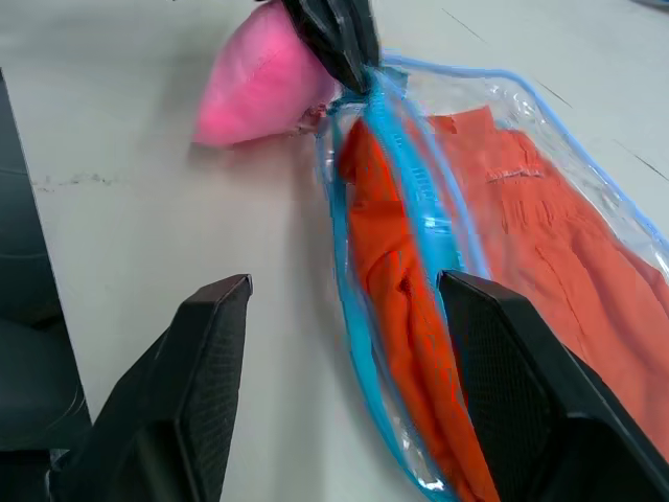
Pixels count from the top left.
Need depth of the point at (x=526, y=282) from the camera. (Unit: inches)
Looks like 8.4 in.
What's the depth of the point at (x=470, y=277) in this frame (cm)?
About 9.5 cm from the camera.
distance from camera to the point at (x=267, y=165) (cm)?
That's 25.6 cm.
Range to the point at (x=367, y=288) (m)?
About 0.181 m.
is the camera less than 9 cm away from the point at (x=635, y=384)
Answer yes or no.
No.
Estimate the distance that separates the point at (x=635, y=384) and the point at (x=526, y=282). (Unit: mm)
Estimated: 67 mm.
